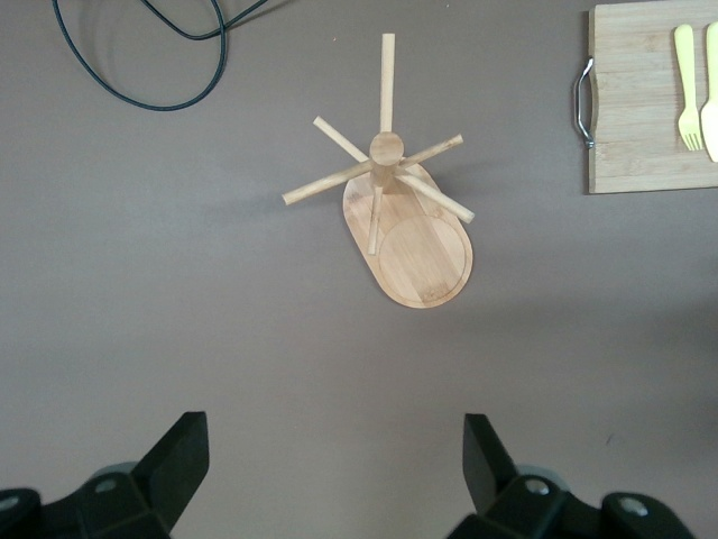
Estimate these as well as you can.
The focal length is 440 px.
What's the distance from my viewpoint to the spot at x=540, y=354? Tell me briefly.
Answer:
The estimated depth of the spot at x=540, y=354 from the camera is 0.620 m.
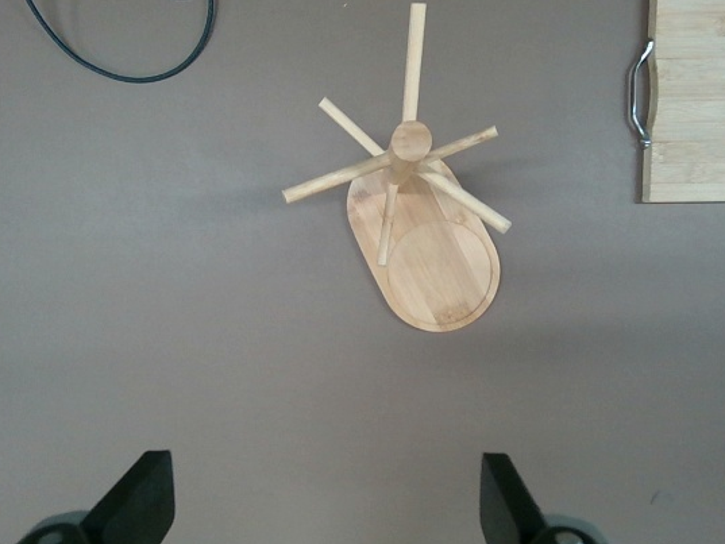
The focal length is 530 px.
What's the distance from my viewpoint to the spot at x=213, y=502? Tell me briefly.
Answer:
The estimated depth of the spot at x=213, y=502 from the camera is 0.632 m.
